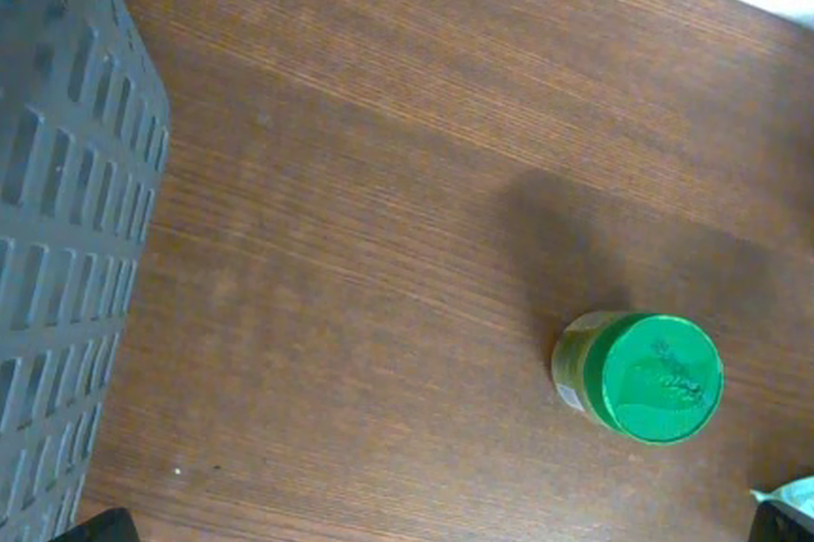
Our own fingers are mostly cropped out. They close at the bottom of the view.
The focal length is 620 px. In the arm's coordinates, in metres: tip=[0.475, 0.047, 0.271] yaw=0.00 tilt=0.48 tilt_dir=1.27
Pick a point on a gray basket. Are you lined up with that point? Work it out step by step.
Gray basket: pixel (8, 119)
Going straight down, the gripper lands at: (377, 379)
Offset right in the picture ≈ -0.105 m
Offset up in the picture ≈ 0.087 m
Picture right, in the arm's axes = (cos(yaw), sin(yaw)) = (cos(0.00), sin(0.00)) = (1.000, 0.000)
Picture up, in the arm's axes = (-sin(yaw), cos(yaw)) = (0.000, 1.000)
Move = offset right × picture right + offset up × picture up = -0.105 × (1.000, 0.000) + 0.087 × (0.000, 1.000) = (-0.105, 0.087) m
New position = tip + move = (0.475, 0.047) + (-0.105, 0.087) = (0.370, 0.134) m
Length of the move = √((-0.105)² + 0.087²) = 0.136 m
Lined up (within 0.02 m)? 0.136 ≥ 0.02, so no
